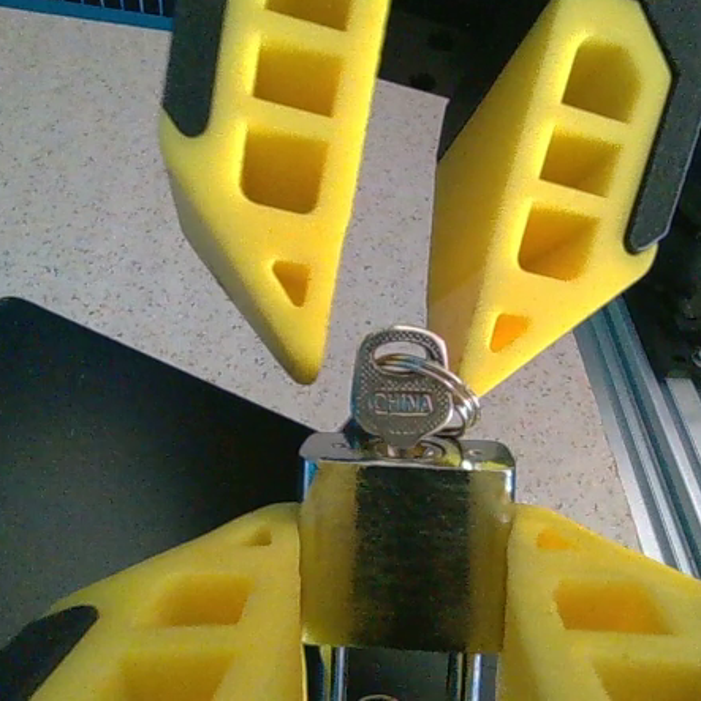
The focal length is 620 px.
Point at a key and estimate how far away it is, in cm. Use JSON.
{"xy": [402, 407], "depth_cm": 8.2}
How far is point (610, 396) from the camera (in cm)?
42.5
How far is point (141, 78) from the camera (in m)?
0.531
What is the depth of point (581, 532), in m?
0.081
